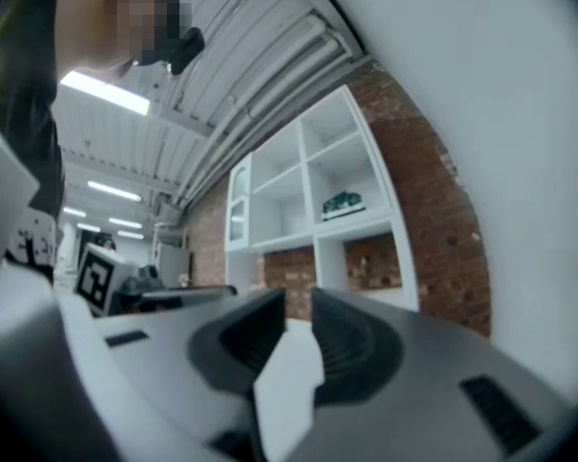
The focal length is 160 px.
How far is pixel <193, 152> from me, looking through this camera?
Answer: Pixel <193, 152> sits about 2135 mm away.
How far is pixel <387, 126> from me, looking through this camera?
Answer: Pixel <387, 126> sits about 665 mm away.
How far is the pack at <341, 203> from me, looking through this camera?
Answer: The pack at <341, 203> sits about 523 mm away.
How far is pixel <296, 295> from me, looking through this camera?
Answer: Pixel <296, 295> sits about 962 mm away.
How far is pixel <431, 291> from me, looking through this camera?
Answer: Pixel <431, 291> sits about 496 mm away.
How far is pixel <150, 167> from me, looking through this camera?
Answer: Pixel <150, 167> sits about 2297 mm away.
